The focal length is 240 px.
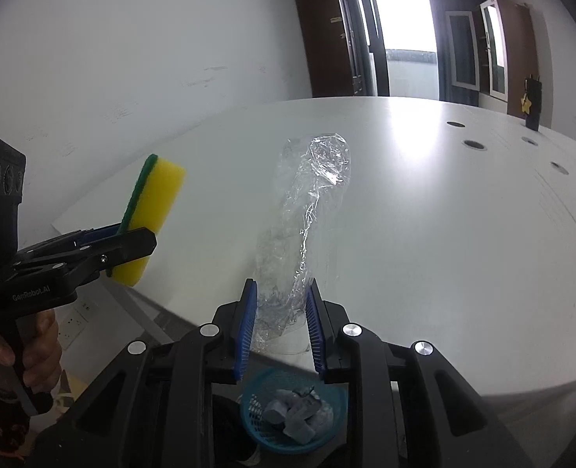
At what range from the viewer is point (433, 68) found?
2237mm

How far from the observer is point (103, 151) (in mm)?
648

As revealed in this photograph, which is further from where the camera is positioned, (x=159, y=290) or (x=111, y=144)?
(x=111, y=144)

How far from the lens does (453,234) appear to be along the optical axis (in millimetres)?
201

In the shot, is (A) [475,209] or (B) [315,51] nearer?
(A) [475,209]

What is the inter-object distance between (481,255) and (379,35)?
352.8cm

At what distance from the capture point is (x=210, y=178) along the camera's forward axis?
40.8cm

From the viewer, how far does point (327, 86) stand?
214.6 cm

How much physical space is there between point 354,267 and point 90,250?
0.193m

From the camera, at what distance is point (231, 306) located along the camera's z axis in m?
0.099

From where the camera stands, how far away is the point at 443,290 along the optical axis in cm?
15.6

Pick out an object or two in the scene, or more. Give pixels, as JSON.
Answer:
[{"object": "crumpled clear plastic wrapper", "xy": [305, 223]}]

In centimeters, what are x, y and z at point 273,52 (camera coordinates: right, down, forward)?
(-10.4, -140.1, 147.8)

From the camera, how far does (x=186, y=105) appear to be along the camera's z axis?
95.2cm

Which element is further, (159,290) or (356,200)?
(356,200)

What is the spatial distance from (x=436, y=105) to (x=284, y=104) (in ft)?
2.289

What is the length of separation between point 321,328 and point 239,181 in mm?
324

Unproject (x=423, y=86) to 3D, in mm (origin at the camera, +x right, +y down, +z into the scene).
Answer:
(1908, -2020, 2486)
